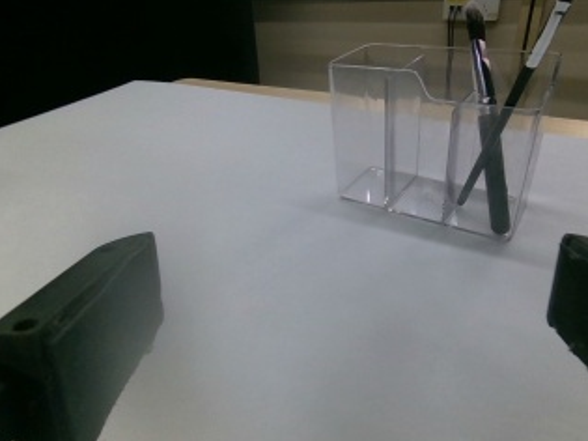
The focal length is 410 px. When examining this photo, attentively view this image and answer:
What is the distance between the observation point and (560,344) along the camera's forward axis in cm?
18.1

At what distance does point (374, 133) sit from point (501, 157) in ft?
0.260

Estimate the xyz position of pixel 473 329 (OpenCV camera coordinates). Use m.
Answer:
(0.089, 0.054, 0.195)

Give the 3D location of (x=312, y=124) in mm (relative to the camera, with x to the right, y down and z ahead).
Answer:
(21, -104, 439)

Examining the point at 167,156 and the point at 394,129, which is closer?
the point at 394,129

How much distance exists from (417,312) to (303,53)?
1.654 m

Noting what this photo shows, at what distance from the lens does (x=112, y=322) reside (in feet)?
0.241

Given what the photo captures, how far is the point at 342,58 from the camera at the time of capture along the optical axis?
0.272 metres

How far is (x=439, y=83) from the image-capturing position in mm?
275

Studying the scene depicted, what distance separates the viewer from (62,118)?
56.3cm

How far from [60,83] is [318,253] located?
0.880 meters

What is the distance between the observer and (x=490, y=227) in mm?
247

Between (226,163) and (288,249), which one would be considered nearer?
(288,249)

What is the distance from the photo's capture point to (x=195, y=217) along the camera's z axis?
314mm

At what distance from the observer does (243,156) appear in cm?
39.5

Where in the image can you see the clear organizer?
(439, 137)

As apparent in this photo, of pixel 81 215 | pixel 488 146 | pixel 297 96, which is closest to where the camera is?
pixel 488 146

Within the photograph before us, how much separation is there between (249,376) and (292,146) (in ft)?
0.836
